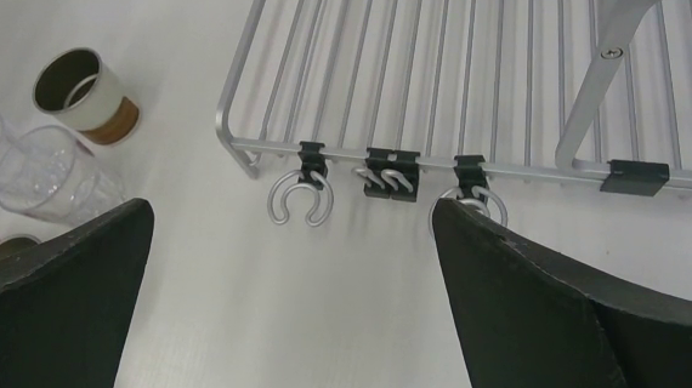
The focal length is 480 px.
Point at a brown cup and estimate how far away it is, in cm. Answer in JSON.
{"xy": [58, 91], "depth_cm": 49.1}
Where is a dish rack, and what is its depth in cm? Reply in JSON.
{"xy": [420, 36], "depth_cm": 47.6}
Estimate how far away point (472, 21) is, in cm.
46.5
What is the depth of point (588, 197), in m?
0.36
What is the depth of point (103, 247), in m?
0.12
